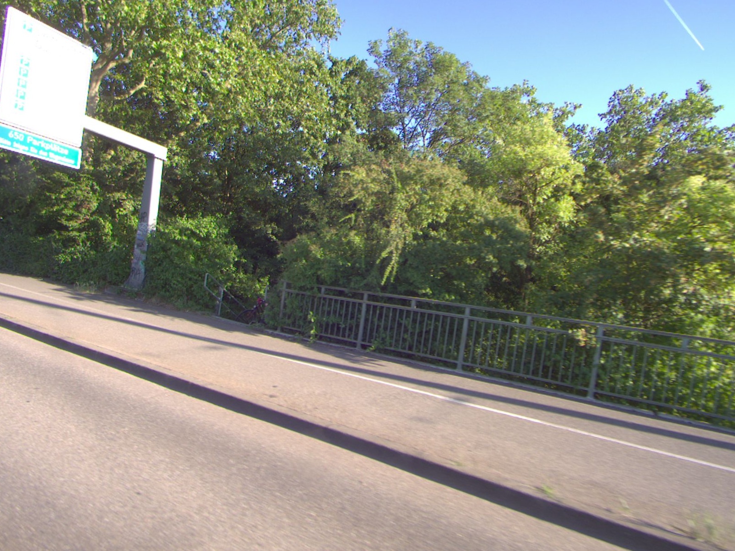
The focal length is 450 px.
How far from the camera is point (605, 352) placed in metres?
7.68

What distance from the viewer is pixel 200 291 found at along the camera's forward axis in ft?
40.5

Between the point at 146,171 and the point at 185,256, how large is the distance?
4356 millimetres

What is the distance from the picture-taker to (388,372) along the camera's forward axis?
7.62 metres

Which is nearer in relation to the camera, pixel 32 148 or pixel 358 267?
pixel 358 267

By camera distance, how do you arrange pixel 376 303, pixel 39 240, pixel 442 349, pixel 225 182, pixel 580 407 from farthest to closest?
pixel 225 182
pixel 39 240
pixel 376 303
pixel 442 349
pixel 580 407

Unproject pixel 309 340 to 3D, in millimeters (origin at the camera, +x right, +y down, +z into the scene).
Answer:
(-1294, 1403, 9989)

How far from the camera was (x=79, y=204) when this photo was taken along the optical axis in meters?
15.6

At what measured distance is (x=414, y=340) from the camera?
9.22 metres

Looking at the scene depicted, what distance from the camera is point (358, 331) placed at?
1024cm

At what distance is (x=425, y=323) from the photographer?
30.4 feet

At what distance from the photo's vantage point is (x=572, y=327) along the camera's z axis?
8.00 metres

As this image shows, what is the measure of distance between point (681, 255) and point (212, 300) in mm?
11040

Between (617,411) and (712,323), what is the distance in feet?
6.00

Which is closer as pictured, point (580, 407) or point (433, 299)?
point (580, 407)

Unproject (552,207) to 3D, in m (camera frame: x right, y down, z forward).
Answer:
(4.76, -1.67, 11.95)

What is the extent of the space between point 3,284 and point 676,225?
16925 millimetres

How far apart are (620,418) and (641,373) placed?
1505 mm

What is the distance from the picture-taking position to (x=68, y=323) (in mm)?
8168

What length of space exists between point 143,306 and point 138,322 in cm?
313

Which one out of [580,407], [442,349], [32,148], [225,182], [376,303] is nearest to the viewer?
[580,407]

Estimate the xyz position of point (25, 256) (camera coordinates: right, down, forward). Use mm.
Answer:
(-12611, -654, 16128)

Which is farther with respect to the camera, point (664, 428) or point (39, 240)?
point (39, 240)
